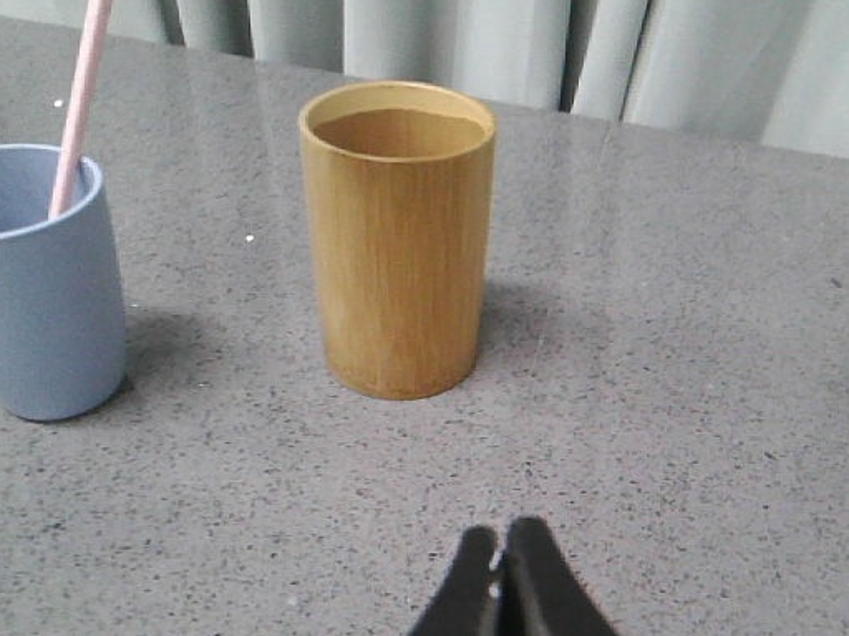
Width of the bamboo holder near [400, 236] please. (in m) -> 0.076 m.
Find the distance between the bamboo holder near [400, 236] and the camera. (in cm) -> 33.5 cm.
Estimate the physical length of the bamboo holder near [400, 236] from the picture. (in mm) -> 147 mm.
